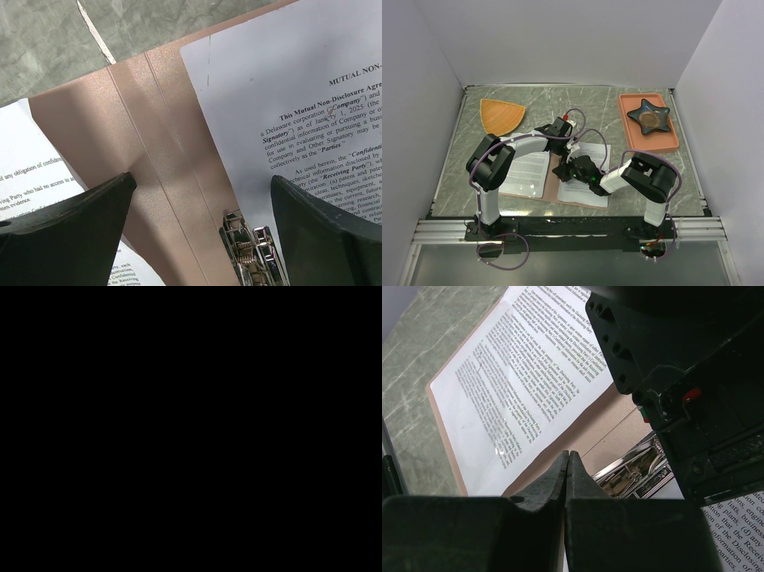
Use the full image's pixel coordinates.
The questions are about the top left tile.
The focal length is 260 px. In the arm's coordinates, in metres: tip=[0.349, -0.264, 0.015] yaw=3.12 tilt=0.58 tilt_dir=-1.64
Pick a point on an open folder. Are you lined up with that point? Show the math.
Open folder: pixel (152, 141)
Going straight down, the gripper lands at: (200, 177)
Error right in the image ≈ -0.027 m
Error up in the image ≈ 0.022 m
Image right, in the arm's axes = (cos(yaw), sin(yaw)) = (cos(3.12), sin(3.12)) = (-1.000, 0.022)
Image up, in the arm's axes = (-sin(yaw), cos(yaw)) = (-0.022, -1.000)
Move = error right × image right + error up × image up = -0.027 × (-1.000, 0.022) + 0.022 × (-0.022, -1.000) = (0.027, -0.023) m
Target = tip + move = (0.349, -0.264) + (0.027, -0.023) = (0.376, -0.287) m
Distance to move = √(0.027² + (-0.023)²) = 0.035 m
Lined up (within 0.02 m)? 0.035 ≥ 0.02, so no
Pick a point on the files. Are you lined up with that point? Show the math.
Files: pixel (284, 81)
Going straight down, the gripper lands at: (200, 177)
Error right in the image ≈ 0.044 m
Error up in the image ≈ 0.055 m
Image right, in the arm's axes = (cos(yaw), sin(yaw)) = (cos(3.12), sin(3.12)) = (-1.000, 0.022)
Image up, in the arm's axes = (-sin(yaw), cos(yaw)) = (-0.022, -1.000)
Move = error right × image right + error up × image up = 0.044 × (-1.000, 0.022) + 0.055 × (-0.022, -1.000) = (-0.045, -0.054) m
Target = tip + move = (0.349, -0.264) + (-0.045, -0.054) = (0.304, -0.318) m
Distance to move = √((-0.045)² + (-0.054)²) = 0.070 m
Lined up (within 0.02 m)? 0.070 ≥ 0.02, so no
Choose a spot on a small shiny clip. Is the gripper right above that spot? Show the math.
Small shiny clip: pixel (254, 259)
Going straight down, the gripper lands at: (200, 177)
Error right in the image ≈ 0.034 m
Error up in the image ≈ -0.056 m
Image right, in the arm's axes = (cos(yaw), sin(yaw)) = (cos(3.12), sin(3.12)) = (-1.000, 0.022)
Image up, in the arm's axes = (-sin(yaw), cos(yaw)) = (-0.022, -1.000)
Move = error right × image right + error up × image up = 0.034 × (-1.000, 0.022) + (-0.056) × (-0.022, -1.000) = (-0.033, 0.057) m
Target = tip + move = (0.349, -0.264) + (-0.033, 0.057) = (0.316, -0.207) m
Distance to move = √((-0.033)² + 0.057²) = 0.066 m
Lined up (within 0.02 m)? 0.066 ≥ 0.02, so no
